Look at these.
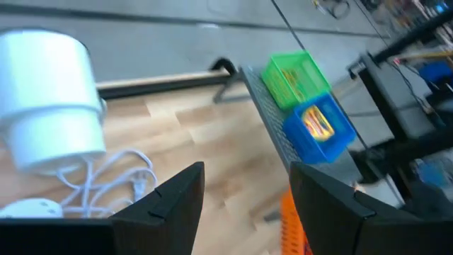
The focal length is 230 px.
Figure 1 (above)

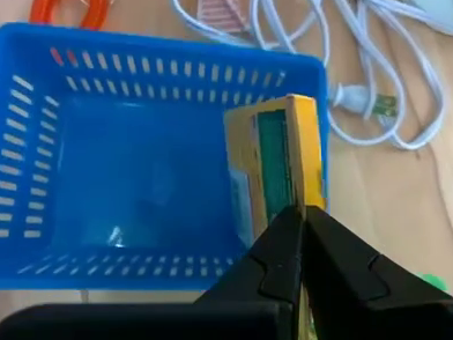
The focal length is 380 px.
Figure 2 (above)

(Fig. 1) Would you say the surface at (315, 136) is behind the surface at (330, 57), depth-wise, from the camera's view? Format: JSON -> {"estimate": false}
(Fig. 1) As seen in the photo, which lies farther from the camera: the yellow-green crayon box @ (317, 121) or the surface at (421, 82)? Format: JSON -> {"estimate": "surface at (421, 82)"}
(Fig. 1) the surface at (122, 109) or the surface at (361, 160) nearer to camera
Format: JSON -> {"estimate": "surface at (122, 109)"}
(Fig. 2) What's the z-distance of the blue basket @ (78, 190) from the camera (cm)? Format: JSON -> {"estimate_cm": 22.2}
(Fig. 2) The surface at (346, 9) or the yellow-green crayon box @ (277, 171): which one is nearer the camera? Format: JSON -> {"estimate": "yellow-green crayon box @ (277, 171)"}
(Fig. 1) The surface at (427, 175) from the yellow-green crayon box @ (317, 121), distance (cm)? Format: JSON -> {"estimate_cm": 63.8}
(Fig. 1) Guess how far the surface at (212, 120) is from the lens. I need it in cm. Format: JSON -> {"estimate_cm": 56.0}
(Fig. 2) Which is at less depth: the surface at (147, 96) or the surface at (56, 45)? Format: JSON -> {"estimate": "surface at (56, 45)"}
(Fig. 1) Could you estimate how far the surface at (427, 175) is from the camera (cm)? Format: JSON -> {"estimate_cm": 81.5}
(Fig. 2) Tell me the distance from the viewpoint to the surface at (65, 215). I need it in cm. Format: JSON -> {"estimate_cm": 21.9}
